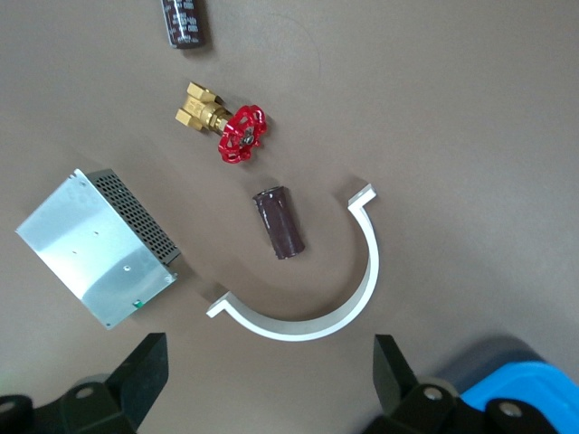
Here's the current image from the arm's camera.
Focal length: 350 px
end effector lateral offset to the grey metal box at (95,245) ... left: 17.2 cm
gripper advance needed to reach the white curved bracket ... 16.7 cm
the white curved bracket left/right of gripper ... right
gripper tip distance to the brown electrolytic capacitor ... 15.6 cm
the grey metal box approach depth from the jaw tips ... 16.0 cm
